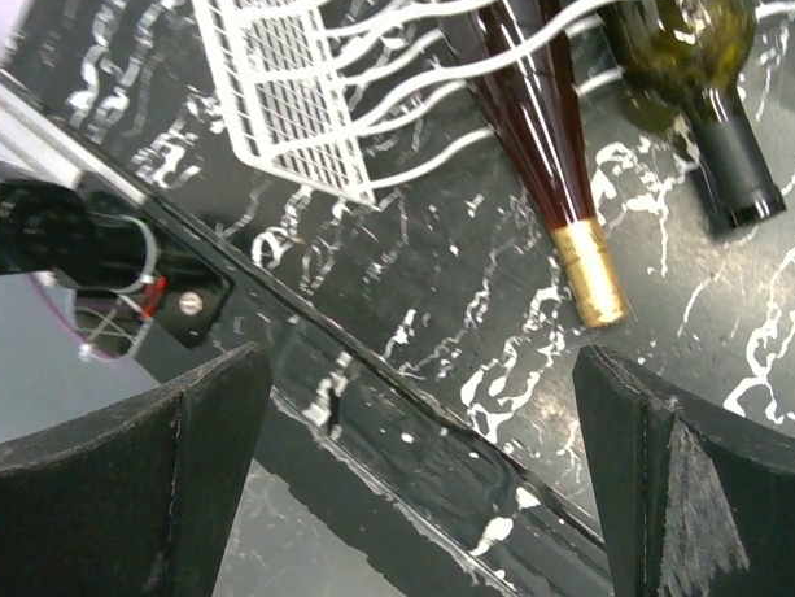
<question>Viewed in portrait after an anticlockwise quarter-turn, does the rack at x=266, y=33 lie toward the top or bottom?</question>
<answer>bottom</answer>
<question>Suppose the image is mirrored top-to-bottom; is the gold cap at x=579, y=239 then positioned higher in it than the dark wine bottle at x=678, y=33?</question>
<answer>yes</answer>
